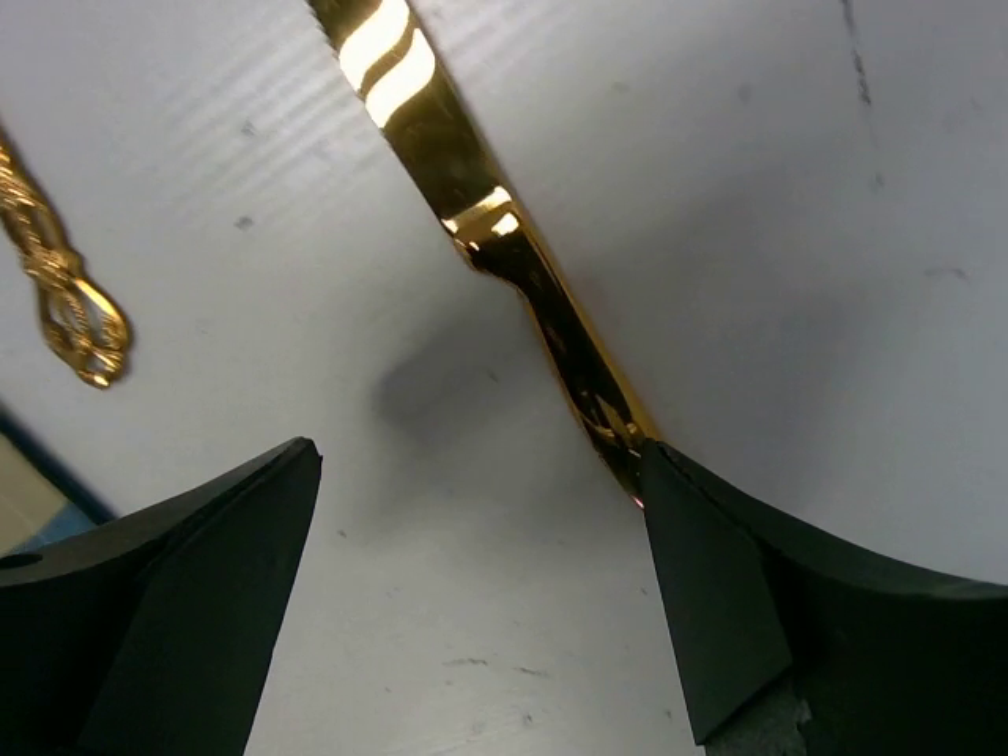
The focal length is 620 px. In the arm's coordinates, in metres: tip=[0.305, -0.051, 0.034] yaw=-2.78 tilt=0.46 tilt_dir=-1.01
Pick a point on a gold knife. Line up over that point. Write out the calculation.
Gold knife: pixel (389, 63)
Going straight down, the gripper lands at: (490, 409)
Gap right in the picture ≈ -0.021 m
Gap up in the picture ≈ 0.085 m
Picture right, in the arm's axes = (cos(yaw), sin(yaw)) = (cos(-2.78), sin(-2.78)) = (-0.935, -0.354)
Picture up, in the arm's axes = (-sin(yaw), cos(yaw)) = (0.354, -0.935)
Move = gap right × picture right + gap up × picture up = -0.021 × (-0.935, -0.354) + 0.085 × (0.354, -0.935) = (0.050, -0.072) m
New position = tip + move = (0.305, -0.051) + (0.050, -0.072) = (0.355, -0.123) m
Length of the move = √(0.050² + (-0.072)²) = 0.088 m
Lined up to begin with (within 0.02 m)? 0.088 ≥ 0.02, so no
